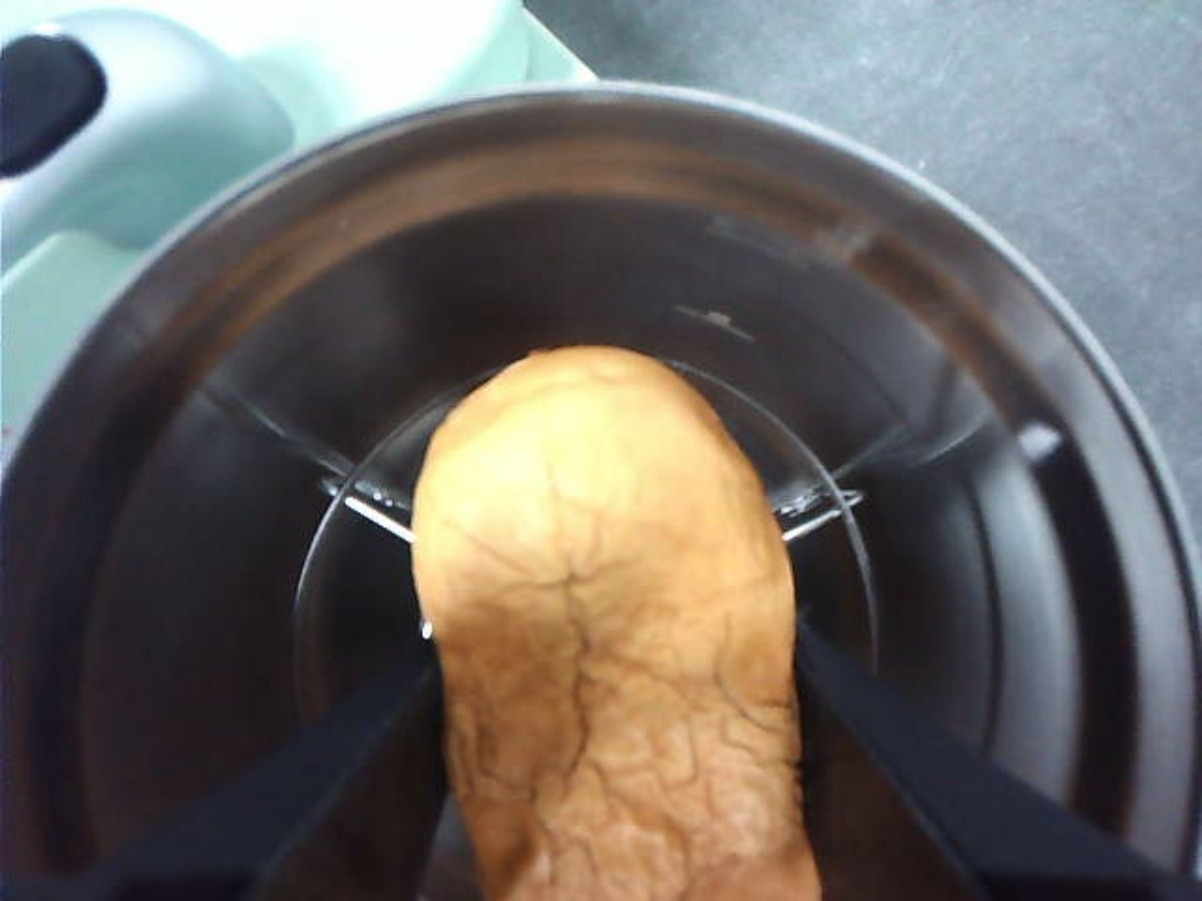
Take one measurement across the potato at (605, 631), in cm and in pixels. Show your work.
Actual size ≈ 4.7 cm
Endpoints: (437, 647), (794, 614)
Apparent size = √((794 - 437)² + (647 - 614)²) = 359 px
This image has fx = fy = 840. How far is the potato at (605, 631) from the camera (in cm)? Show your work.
Distance = focal length × actual size / apparent size = 840 × 4.7 / 359 = 11.0 cm
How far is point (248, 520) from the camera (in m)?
0.14
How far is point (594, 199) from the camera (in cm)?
11.8
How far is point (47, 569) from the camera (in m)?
0.11
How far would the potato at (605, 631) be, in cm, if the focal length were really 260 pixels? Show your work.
Distance = focal length × actual size / apparent size = 260 × 4.7 / 359 = 3.4 cm
